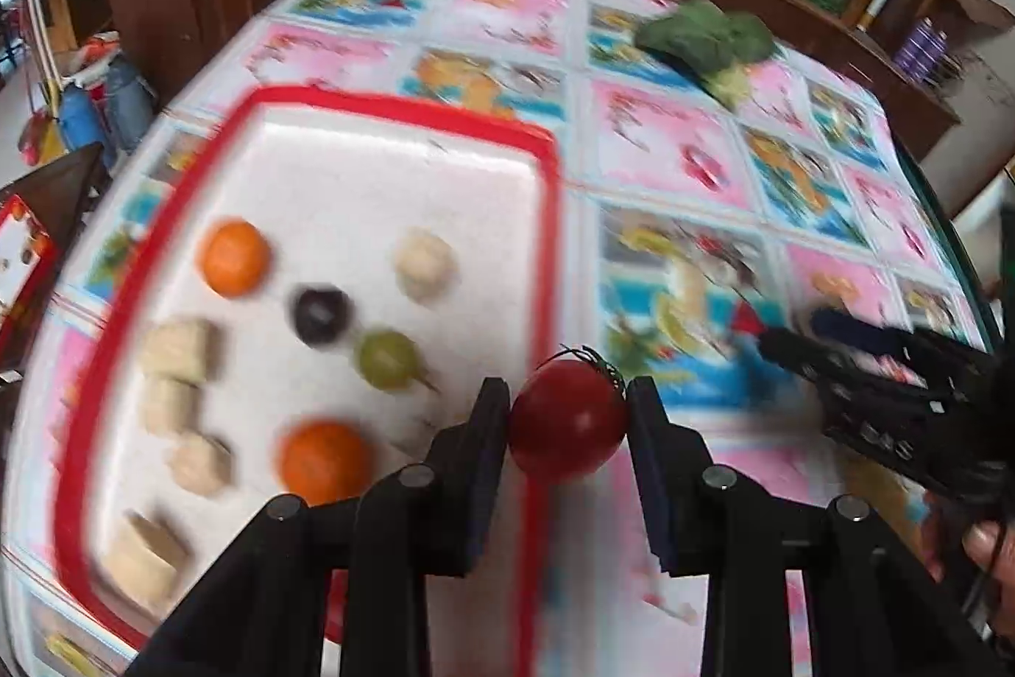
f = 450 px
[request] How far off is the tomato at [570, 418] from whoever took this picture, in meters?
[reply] 0.106 meters
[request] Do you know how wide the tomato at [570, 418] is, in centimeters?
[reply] 3.6 centimeters
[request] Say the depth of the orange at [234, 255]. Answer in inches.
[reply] 6.2 inches
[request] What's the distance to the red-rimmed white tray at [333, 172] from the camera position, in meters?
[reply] 0.228 meters
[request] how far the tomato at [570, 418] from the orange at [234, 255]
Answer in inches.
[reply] 6.2 inches
